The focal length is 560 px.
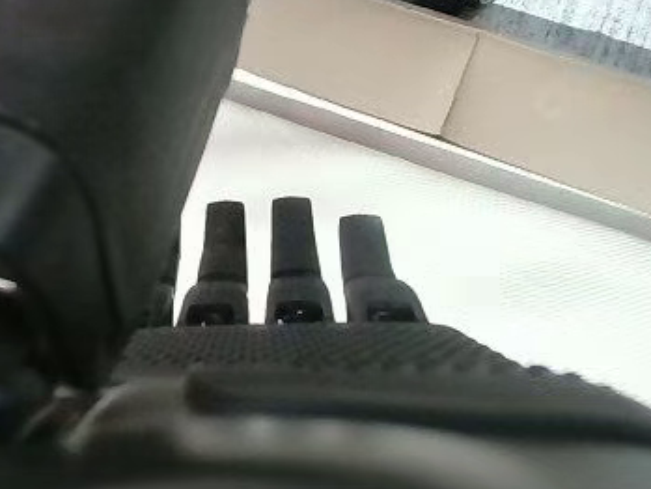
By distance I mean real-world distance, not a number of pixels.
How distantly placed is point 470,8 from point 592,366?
1.294 feet

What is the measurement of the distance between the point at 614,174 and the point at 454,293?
0.170m

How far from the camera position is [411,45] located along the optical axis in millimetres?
390

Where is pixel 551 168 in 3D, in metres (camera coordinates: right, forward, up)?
(0.142, 0.397, 0.051)

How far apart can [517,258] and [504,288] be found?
21 mm

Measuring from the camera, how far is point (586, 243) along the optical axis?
12.68 inches

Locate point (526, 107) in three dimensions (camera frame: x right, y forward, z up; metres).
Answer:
(0.127, 0.388, 0.090)

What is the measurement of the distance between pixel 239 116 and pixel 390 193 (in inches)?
3.99

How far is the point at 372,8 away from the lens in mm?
389

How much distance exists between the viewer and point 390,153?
340 millimetres

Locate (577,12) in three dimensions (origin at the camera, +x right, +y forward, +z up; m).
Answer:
(0.227, 0.553, 0.216)

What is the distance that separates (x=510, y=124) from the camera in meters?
0.393

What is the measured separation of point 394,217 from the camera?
311 mm

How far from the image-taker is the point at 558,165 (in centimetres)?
39.5

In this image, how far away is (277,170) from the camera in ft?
1.031

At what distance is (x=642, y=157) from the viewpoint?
0.390 m
